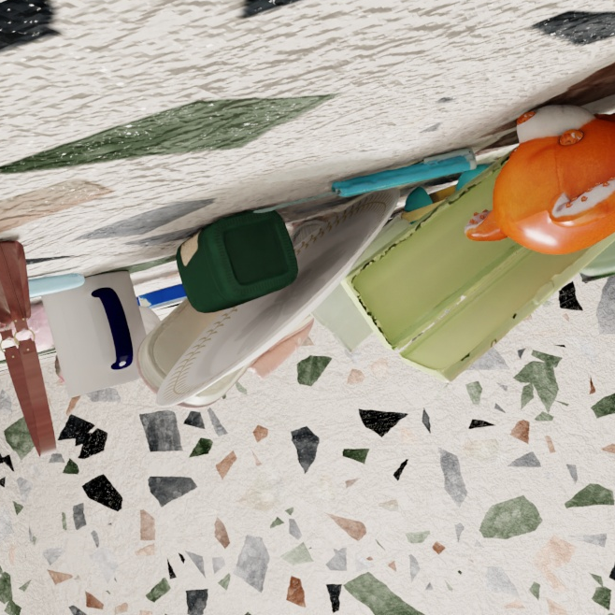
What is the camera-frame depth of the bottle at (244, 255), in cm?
65.9
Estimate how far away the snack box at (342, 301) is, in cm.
75.5
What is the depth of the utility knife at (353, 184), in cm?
59.1
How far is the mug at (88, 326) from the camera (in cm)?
75.8
